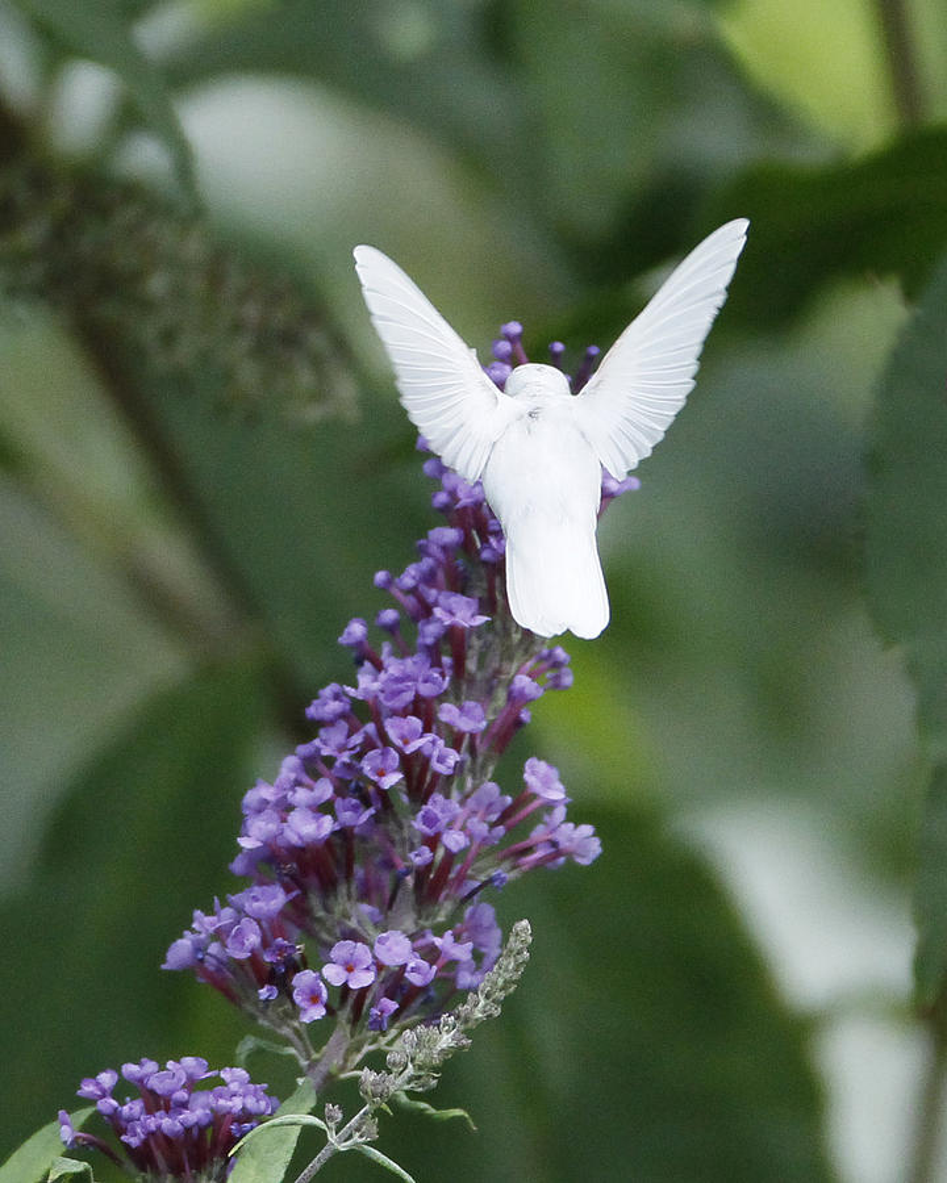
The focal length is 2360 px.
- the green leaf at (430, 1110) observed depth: 40.7 cm
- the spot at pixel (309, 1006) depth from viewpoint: 42.5 cm
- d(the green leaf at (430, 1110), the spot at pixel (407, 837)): 6.0 cm
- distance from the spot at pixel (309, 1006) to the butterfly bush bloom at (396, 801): 5.9 cm
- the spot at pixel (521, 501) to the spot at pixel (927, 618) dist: 10.1 cm
